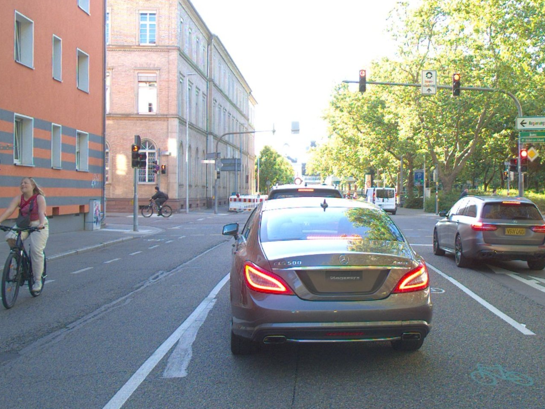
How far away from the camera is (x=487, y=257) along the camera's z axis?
545 inches

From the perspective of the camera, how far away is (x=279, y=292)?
5675mm

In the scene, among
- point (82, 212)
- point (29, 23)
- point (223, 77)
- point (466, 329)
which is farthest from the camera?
point (223, 77)

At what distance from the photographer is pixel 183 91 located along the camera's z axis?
47.2 metres

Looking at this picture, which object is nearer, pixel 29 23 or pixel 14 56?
pixel 14 56

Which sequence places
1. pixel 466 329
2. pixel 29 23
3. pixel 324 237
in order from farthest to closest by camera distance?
pixel 29 23 > pixel 466 329 > pixel 324 237

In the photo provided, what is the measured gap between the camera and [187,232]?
26.9 m

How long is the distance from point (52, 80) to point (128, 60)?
23069mm

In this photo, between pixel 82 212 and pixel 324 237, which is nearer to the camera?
pixel 324 237

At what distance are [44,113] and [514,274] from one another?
1517cm

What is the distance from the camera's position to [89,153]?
26.1 meters

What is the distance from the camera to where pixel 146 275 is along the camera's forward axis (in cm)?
1312

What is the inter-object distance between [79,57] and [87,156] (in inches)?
138

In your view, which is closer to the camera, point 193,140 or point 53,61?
point 53,61

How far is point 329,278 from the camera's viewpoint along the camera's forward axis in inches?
223

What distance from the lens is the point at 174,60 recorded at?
44639 mm

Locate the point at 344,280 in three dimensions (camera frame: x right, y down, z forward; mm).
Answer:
(598, 599, 5670)

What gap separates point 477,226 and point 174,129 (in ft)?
109

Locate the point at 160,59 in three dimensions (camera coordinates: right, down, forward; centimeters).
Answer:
(-714, -882, 4471)

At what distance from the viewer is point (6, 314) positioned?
9.29 metres

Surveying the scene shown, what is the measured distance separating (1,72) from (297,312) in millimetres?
15895

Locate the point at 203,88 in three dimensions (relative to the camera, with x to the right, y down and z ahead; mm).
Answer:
(-5450, -8712, 54651)

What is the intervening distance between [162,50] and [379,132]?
27.4 m
